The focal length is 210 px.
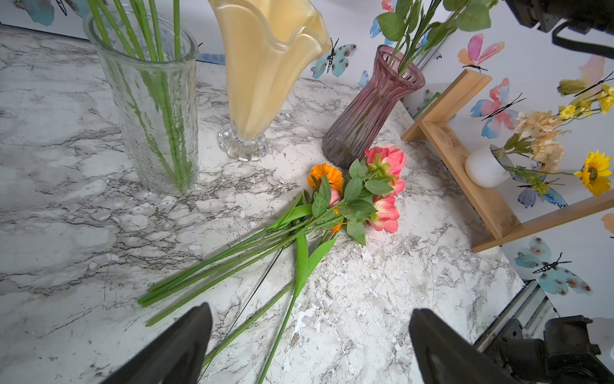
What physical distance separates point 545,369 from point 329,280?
1.171 ft

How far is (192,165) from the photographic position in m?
0.298

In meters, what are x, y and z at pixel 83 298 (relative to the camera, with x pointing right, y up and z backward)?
(-0.247, -0.105, -0.233)

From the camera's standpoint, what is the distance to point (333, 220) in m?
0.378

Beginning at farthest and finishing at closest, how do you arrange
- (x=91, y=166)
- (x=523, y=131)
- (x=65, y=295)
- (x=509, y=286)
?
1. (x=509, y=286)
2. (x=523, y=131)
3. (x=91, y=166)
4. (x=65, y=295)

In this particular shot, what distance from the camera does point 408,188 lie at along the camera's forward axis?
1.882ft

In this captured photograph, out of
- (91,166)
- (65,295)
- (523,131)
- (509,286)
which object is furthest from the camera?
(509,286)

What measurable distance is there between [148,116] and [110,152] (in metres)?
0.172

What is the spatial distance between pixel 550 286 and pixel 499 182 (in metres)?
0.314

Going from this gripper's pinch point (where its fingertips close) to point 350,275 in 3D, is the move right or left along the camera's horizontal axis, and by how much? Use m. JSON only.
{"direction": "right", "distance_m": 0.072}

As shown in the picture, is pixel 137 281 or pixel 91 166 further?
pixel 91 166

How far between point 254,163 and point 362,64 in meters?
0.510

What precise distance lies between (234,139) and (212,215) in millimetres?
131

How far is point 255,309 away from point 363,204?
23.8 cm

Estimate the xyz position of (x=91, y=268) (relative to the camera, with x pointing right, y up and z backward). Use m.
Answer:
(-0.252, -0.079, -0.247)

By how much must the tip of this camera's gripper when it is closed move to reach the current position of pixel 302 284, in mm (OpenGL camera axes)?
(-12, -73, -226)

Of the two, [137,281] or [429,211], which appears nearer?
[137,281]

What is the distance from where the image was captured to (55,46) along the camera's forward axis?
36.1 centimetres

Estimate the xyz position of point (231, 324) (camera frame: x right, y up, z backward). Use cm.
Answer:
(-10.1, -15.6, -27.7)

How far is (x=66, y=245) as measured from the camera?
0.248m

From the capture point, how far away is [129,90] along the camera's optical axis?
0.608 feet

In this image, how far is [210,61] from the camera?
0.502 metres

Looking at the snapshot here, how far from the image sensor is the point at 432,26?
347mm

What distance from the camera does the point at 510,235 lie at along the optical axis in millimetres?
493

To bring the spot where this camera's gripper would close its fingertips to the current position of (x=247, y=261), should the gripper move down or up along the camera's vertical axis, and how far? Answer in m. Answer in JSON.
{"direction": "down", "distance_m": 0.038}

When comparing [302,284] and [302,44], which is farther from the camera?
[302,284]

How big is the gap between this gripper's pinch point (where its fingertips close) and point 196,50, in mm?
232
